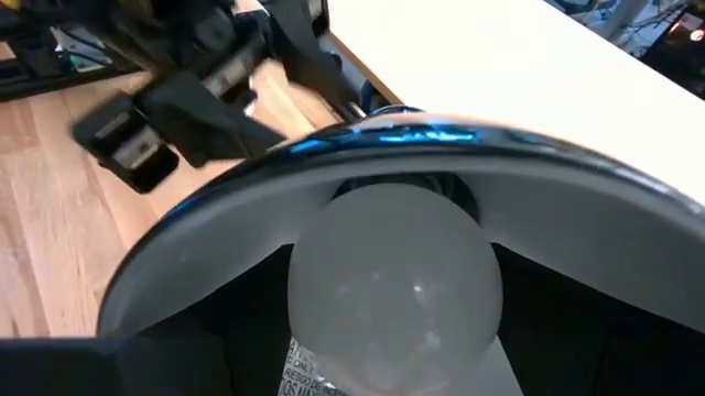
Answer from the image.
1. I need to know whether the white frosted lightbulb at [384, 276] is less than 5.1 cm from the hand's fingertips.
Yes.
